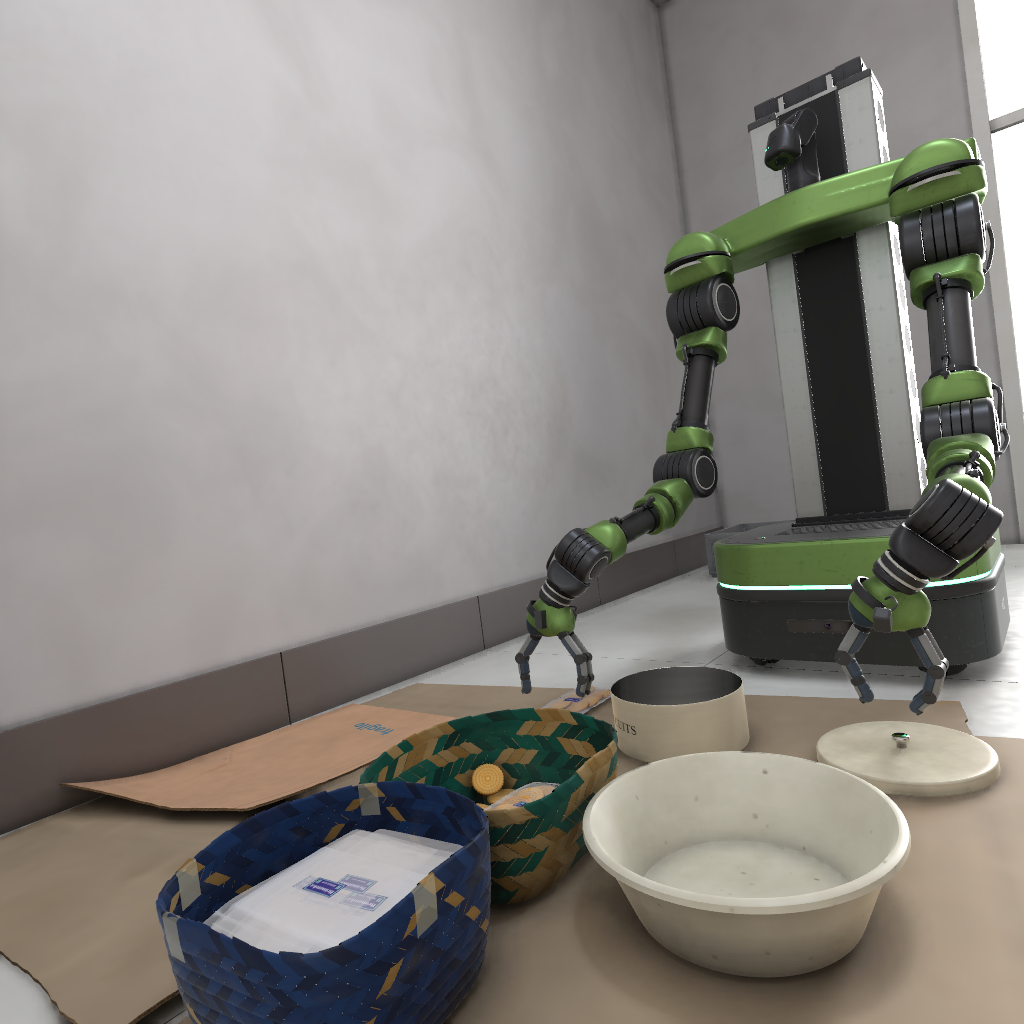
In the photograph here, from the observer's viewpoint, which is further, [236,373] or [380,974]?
[236,373]

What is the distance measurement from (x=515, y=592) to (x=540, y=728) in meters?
1.051

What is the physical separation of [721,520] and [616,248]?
1339mm

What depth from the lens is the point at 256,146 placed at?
56.40 inches

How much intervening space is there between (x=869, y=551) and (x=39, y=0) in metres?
1.707

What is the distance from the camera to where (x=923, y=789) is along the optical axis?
29.59 inches

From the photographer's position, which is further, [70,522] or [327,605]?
[327,605]

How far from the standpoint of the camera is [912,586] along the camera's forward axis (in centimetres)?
80.0

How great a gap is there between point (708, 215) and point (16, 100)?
2.694 meters

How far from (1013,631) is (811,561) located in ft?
1.747

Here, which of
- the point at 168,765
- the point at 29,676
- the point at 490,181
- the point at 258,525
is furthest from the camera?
the point at 490,181

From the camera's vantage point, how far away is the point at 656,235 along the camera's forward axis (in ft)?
9.487

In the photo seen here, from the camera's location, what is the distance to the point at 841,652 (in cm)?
86.9

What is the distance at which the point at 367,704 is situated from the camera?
1.425 meters

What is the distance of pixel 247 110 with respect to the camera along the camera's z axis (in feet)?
4.671

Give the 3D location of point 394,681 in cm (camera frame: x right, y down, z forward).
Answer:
(-27.9, 40.3, 157.8)

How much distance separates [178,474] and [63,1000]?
857 millimetres

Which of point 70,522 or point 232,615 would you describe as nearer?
point 70,522

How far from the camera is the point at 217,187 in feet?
4.448

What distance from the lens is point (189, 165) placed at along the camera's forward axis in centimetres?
131.5

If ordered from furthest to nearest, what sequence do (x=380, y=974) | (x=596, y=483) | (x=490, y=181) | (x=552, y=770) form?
1. (x=596, y=483)
2. (x=490, y=181)
3. (x=552, y=770)
4. (x=380, y=974)

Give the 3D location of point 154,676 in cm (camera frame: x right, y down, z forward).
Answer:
(-63.6, 29.3, 118.2)

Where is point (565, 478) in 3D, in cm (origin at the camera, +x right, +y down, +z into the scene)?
(17.8, -11.1, 220.4)
